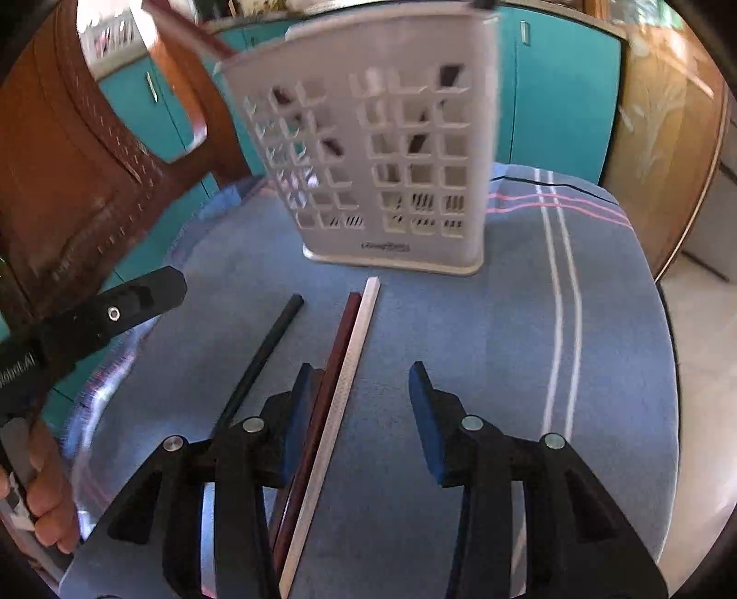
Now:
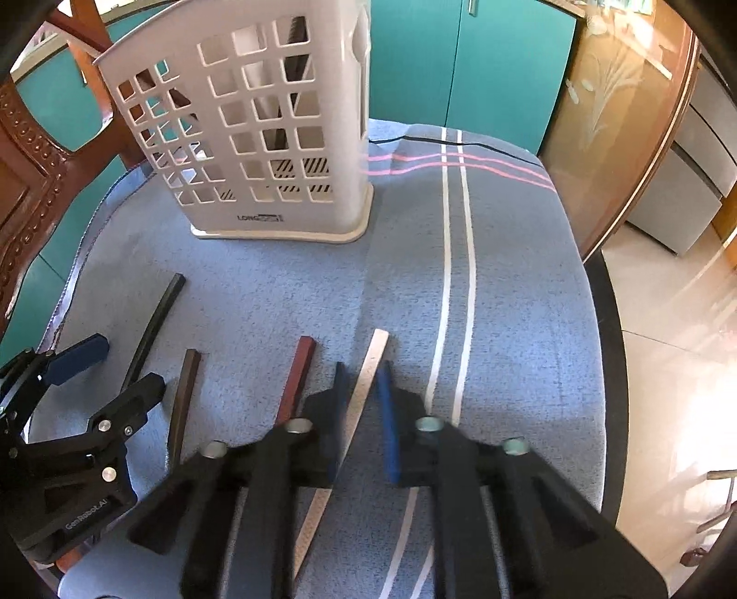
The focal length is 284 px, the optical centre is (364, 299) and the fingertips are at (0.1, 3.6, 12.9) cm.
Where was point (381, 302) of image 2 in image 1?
[504, 330]
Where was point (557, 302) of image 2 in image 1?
[644, 330]
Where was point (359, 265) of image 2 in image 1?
[481, 296]
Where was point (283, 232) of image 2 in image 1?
[406, 262]
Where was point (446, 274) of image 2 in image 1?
[557, 306]
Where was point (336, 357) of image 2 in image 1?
[468, 378]
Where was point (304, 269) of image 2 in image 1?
[430, 298]
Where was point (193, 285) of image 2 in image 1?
[311, 307]
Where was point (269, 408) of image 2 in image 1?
[403, 425]
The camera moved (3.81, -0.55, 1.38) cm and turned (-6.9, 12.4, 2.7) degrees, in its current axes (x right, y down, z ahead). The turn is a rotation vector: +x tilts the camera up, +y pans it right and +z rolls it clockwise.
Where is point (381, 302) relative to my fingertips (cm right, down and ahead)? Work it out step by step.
In image 1: (504, 330)
Lens distortion: too large to triangulate
Estimated depth ≈ 14.7 cm
Right of the camera = (x − centre x) × depth / focal length = (381 − 364) × 14.7 / 284 = 0.9 cm
Down from the camera = (y − centre y) × depth / focal length = (302 − 299) × 14.7 / 284 = 0.2 cm
From the fingertips = (right, down, depth) − fingertips = (0.9, 0.2, 14.7) − (0.1, 3.6, 12.9) = (0.8, -3.4, 1.8) cm
Between the fingers? no
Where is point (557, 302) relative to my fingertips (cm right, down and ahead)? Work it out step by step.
In image 1: (644, 330)
Lens distortion: too large to triangulate
Estimated depth ≈ 13.2 cm
Right of the camera ≈ 10.8 cm
Down from the camera ≈ 0.2 cm
From the fingertips = (right, down, depth) − fingertips = (10.8, 0.2, 13.2) − (0.1, 3.6, 12.9) = (10.7, -3.4, 0.3) cm
Between the fingers? no
